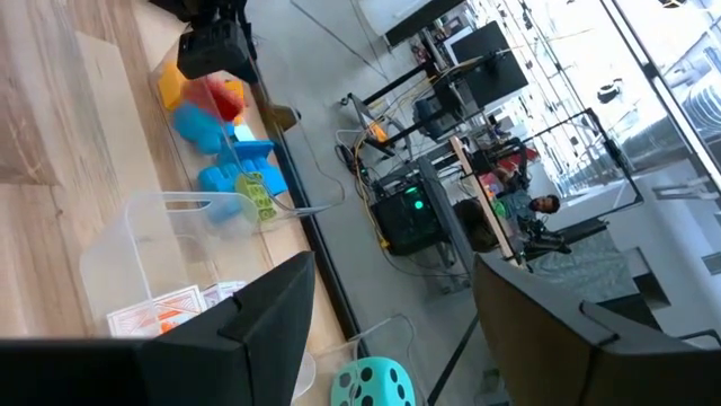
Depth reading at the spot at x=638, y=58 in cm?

About 344 cm

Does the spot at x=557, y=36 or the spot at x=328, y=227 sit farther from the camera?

The spot at x=557, y=36

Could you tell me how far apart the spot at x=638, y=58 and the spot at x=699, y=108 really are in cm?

About 69 cm

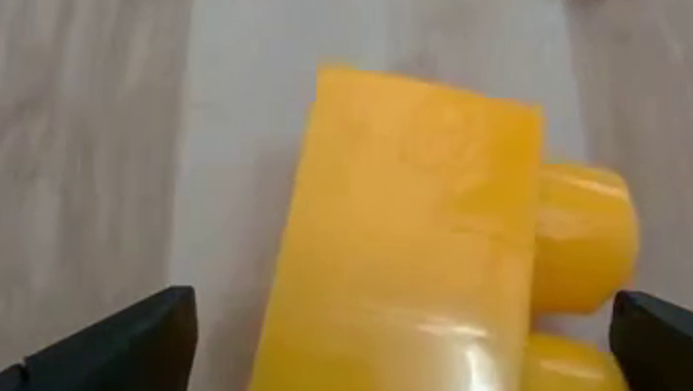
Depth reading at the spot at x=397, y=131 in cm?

About 10 cm

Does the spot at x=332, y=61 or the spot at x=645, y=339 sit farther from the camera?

The spot at x=332, y=61

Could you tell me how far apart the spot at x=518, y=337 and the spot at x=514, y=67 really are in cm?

About 8 cm

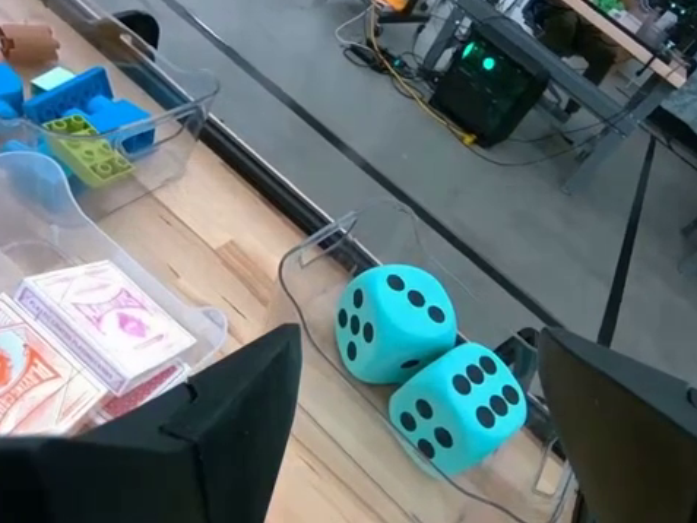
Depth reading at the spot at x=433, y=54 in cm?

About 300 cm

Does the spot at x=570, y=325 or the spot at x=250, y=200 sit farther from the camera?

The spot at x=570, y=325

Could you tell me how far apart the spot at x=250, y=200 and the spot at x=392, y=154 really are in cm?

About 194 cm

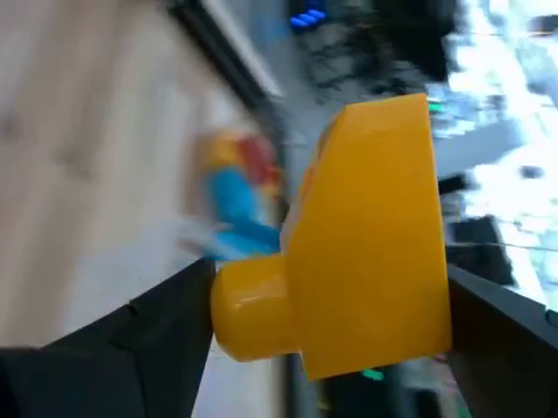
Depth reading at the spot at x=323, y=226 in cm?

About 9 cm

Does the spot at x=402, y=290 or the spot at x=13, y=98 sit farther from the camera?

The spot at x=13, y=98

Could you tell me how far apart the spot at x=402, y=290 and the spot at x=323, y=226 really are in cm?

About 2 cm

